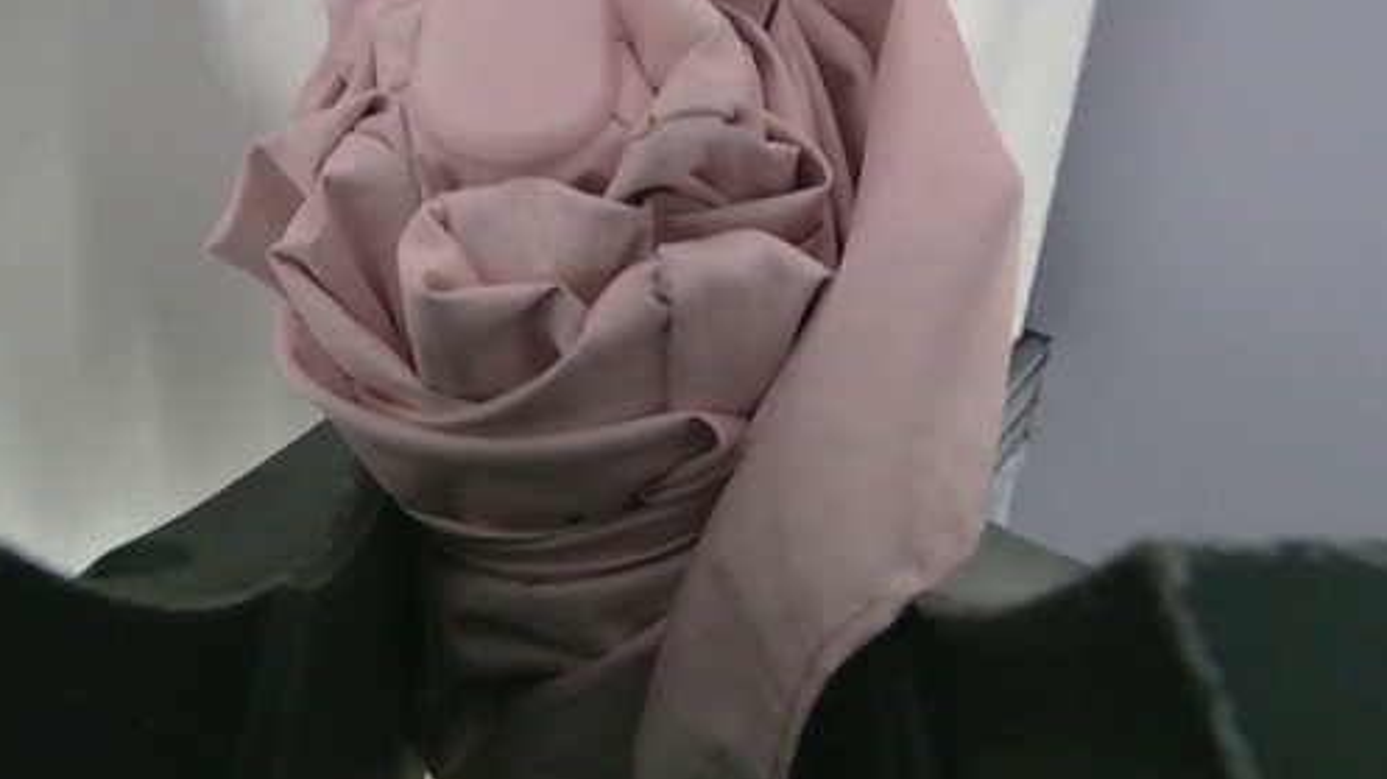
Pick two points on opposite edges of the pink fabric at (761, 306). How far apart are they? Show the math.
True size ≈ 5.3 cm
Endpoints: (367, 462), (1016, 206)
Size in the image = √((1016 − 367)² + (462 − 206)²) = 698 px
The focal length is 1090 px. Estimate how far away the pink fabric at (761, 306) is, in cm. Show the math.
Distance from the camera = focal length × true size ÷ size in the image = 1090 × 5.3 ÷ 698 = 8.3 cm
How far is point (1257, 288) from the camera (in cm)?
67.1
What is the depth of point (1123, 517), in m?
0.752
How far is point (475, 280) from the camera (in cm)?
8.0
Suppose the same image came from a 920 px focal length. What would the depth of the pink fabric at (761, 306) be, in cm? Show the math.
Distance from the camera = focal length × true size ÷ size in the image = 920 × 5.3 ÷ 698 = 7.0 cm
